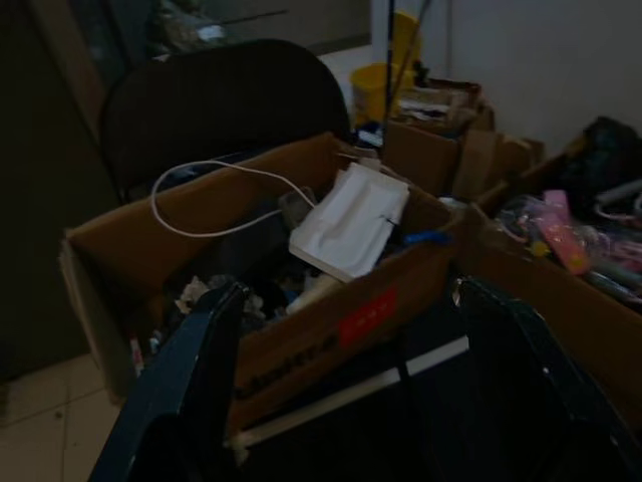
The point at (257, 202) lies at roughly 71.3 centimeters from the camera.
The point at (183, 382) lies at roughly 7.0 centimeters from the camera.
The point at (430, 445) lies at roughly 87.9 centimeters from the camera.
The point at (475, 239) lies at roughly 92.5 centimeters from the camera.
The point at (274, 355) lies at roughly 47.4 centimeters from the camera.
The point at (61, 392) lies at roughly 105.6 centimeters from the camera.
